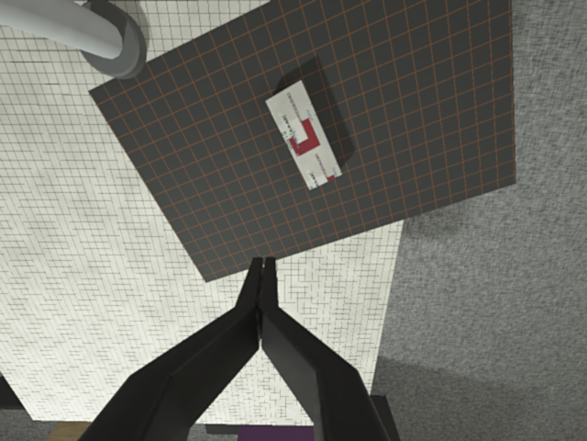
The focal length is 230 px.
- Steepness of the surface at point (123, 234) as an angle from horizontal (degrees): 0 degrees
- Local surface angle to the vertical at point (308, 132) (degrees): 90 degrees
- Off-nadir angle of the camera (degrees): 22 degrees
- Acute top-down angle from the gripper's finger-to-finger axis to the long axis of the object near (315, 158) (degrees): 64 degrees
